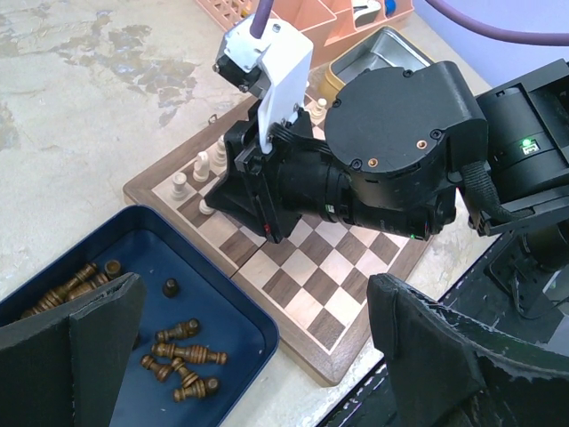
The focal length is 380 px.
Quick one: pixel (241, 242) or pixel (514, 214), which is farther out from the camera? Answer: Farther: pixel (241, 242)
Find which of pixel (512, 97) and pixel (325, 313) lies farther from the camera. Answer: Pixel (325, 313) is more distant.
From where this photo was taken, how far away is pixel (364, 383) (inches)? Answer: I'd say 15.3in.
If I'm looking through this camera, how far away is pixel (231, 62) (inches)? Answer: Looks like 8.7in.
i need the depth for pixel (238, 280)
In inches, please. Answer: Around 14.7in.
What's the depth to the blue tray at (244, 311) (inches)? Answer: It's 14.5in away.
